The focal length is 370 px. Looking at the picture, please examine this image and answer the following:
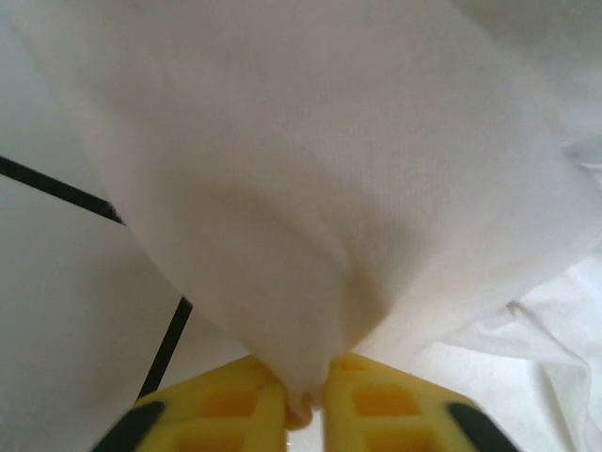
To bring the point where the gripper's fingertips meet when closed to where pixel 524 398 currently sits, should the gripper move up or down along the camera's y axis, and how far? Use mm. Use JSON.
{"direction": "down", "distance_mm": 34}

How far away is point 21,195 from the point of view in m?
0.086

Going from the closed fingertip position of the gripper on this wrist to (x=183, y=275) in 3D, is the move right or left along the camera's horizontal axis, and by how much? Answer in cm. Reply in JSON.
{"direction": "left", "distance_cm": 3.3}

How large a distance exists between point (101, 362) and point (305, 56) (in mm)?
102

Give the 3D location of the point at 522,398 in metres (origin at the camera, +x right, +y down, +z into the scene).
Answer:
(0.089, 0.068, 0.147)

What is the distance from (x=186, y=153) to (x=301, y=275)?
0.047m

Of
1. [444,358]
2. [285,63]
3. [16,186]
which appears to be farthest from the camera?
[444,358]

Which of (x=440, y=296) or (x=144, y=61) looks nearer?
(x=144, y=61)

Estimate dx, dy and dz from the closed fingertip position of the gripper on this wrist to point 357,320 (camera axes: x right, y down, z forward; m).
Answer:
(0.017, -0.006, 0.021)

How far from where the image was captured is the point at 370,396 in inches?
2.83

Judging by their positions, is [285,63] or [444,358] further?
[444,358]

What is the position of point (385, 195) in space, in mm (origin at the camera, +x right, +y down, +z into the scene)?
(27, -10, 118)

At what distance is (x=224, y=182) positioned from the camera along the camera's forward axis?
0.340ft

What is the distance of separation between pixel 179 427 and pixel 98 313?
0.154 ft

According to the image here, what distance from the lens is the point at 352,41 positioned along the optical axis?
12.0cm

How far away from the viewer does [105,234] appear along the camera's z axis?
0.093 metres

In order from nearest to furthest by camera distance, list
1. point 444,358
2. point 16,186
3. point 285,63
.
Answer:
point 16,186, point 285,63, point 444,358

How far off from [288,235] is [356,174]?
0.029 m

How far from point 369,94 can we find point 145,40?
0.068 metres

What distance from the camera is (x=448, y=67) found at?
0.132 meters

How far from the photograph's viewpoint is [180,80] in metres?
0.100

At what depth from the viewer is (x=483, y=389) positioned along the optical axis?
0.140m

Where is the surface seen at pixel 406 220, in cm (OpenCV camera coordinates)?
(3.5, -0.2, 12.0)

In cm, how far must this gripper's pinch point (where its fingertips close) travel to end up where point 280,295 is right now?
2.0

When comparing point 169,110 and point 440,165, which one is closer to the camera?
point 169,110

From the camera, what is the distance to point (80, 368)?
9.0 centimetres
